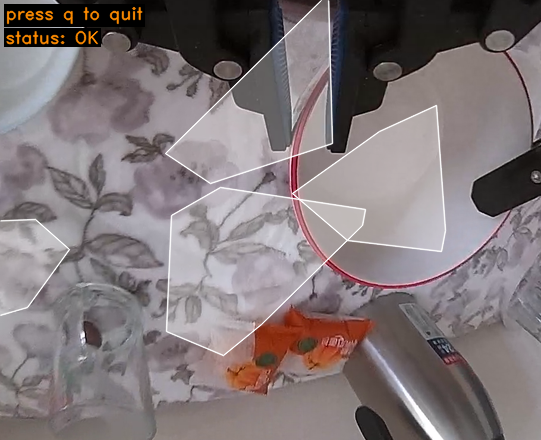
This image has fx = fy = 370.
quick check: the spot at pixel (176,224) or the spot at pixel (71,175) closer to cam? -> the spot at pixel (71,175)
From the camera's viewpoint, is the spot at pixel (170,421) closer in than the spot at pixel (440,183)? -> no
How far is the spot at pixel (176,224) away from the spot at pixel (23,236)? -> 0.124 metres
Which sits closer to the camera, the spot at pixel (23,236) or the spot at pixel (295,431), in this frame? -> the spot at pixel (23,236)
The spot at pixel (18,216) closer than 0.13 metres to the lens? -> no
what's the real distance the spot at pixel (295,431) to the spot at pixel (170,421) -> 0.158 metres
